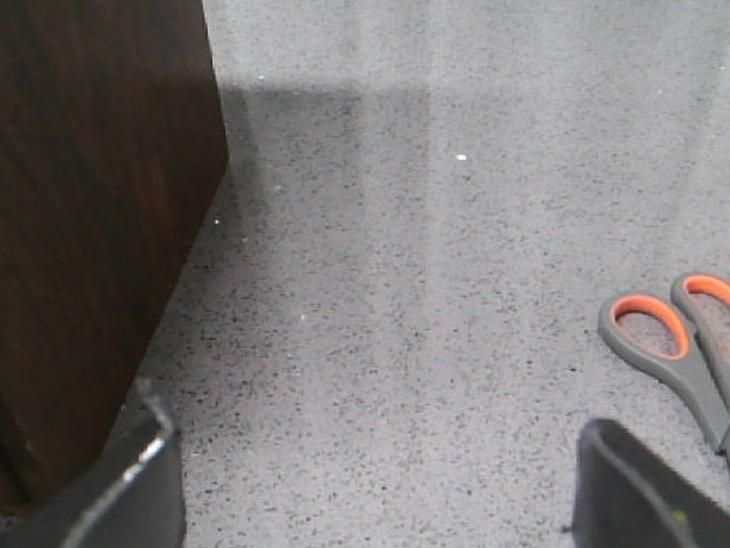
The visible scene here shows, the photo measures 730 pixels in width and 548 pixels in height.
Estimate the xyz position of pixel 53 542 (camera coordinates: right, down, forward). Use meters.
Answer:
(-0.031, 0.027, 0.080)

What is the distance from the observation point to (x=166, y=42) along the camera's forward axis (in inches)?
14.90

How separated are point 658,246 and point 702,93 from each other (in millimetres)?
176

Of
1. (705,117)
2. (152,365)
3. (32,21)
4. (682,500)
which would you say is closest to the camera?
(682,500)

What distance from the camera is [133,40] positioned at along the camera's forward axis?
0.341 metres

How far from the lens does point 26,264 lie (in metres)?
0.271

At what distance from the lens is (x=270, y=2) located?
677 mm

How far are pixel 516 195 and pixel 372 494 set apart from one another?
0.218 m

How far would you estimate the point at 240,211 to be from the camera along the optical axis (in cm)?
46.5

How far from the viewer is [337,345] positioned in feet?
1.261

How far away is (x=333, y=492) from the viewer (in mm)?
326

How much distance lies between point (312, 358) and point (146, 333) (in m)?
0.081

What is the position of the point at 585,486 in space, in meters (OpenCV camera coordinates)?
(0.030, 0.029, 0.108)

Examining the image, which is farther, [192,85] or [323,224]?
[323,224]

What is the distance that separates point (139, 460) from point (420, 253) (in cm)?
34.2

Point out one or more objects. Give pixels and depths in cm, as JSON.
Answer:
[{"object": "scissors", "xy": [708, 365], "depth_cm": 36.0}, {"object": "counter", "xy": [507, 99], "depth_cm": 54.8}]

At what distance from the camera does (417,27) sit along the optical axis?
634 mm

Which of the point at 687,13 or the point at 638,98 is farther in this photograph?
the point at 687,13
